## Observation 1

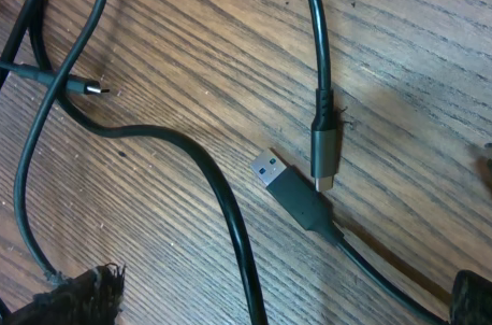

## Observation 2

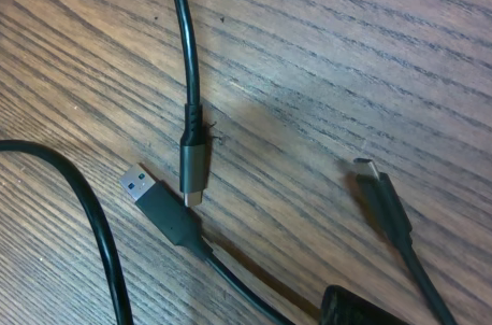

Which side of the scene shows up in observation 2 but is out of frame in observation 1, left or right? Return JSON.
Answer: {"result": "right"}
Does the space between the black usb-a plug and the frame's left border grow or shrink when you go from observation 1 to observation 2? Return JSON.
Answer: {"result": "shrink"}
